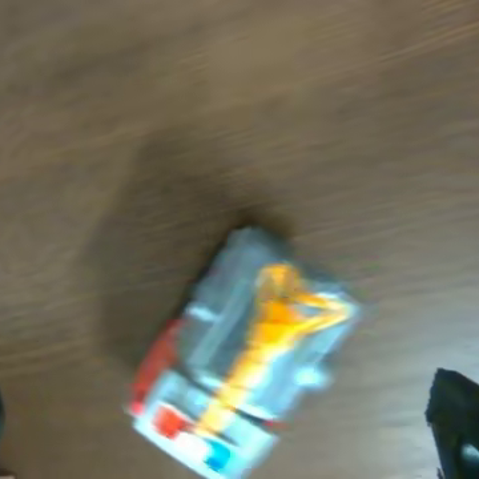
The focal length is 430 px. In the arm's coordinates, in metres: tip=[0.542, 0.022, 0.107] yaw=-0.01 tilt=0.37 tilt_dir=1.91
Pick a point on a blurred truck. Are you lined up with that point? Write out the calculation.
Blurred truck: pixel (242, 351)
Going straight down, the gripper lands at: (228, 318)
Gap right in the image ≈ 0.005 m
Gap up in the image ≈ -0.012 m
Image right, in the arm's axes = (cos(yaw), sin(yaw)) = (cos(-0.01), sin(-0.01)) = (1.000, -0.010)
Image up, in the arm's axes = (-sin(yaw), cos(yaw)) = (0.010, 1.000)
Move = gap right × image right + gap up × image up = 0.005 × (1.000, -0.010) + (-0.012) × (0.010, 1.000) = (0.005, -0.012) m
New position = tip + move = (0.542, 0.022) + (0.005, -0.012) = (0.547, 0.010) m
Distance to move = √(0.005² + (-0.012)²) = 0.013 m
Lined up (within 0.02 m)? 0.013 < 0.02, so yes
